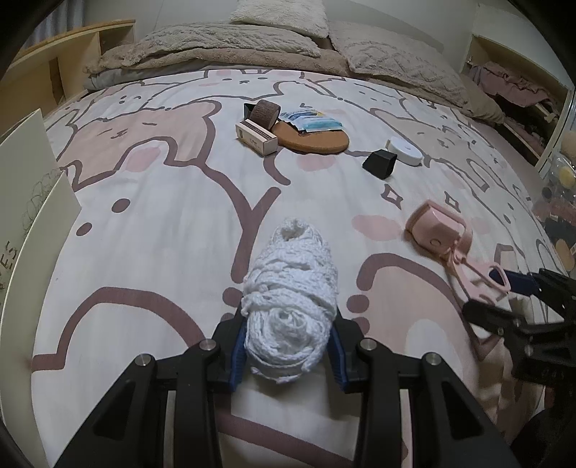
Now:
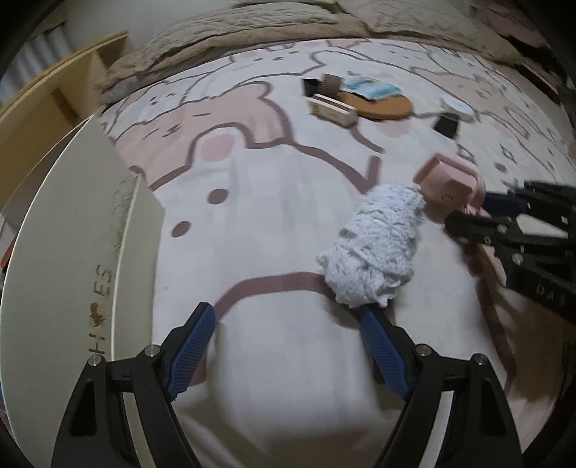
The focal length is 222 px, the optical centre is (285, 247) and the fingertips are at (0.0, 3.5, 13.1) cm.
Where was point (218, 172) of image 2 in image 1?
[131, 183]
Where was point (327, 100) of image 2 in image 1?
[252, 127]
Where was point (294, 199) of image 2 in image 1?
[174, 222]
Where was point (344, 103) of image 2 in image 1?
[268, 131]
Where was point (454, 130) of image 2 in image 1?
[388, 170]
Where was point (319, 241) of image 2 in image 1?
[179, 269]
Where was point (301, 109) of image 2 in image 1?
[233, 133]
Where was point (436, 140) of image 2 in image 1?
[361, 179]
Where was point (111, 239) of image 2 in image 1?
[23, 223]
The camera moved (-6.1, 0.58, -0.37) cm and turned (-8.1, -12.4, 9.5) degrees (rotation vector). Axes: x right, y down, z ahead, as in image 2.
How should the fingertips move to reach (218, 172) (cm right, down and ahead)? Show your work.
Same point in image 1: (131, 183)
Lens distortion: too large to triangulate
Depth ≈ 20.4 cm
Right of the camera ≈ -6.6 cm
Down from the camera ≈ -7.3 cm
From the fingertips = (right, down, depth) − fingertips = (-6.6, -7.3, 20.4) − (0.0, 3.5, 13.1) = (-6.6, -10.8, 7.3) cm
If I closed now, would that point be between the fingertips? no
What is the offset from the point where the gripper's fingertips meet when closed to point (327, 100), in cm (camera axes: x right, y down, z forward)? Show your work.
Same point in image 1: (252, 127)
Lens distortion: too large to triangulate
Depth ≈ 20.7 cm
Right of the camera ≈ 4.7 cm
Down from the camera ≈ -16.4 cm
From the fingertips = (right, down, depth) − fingertips = (4.7, -16.4, 20.7) − (0.0, 3.5, 13.1) = (4.7, -19.9, 7.6) cm
If I closed now, would that point be between the fingertips? no
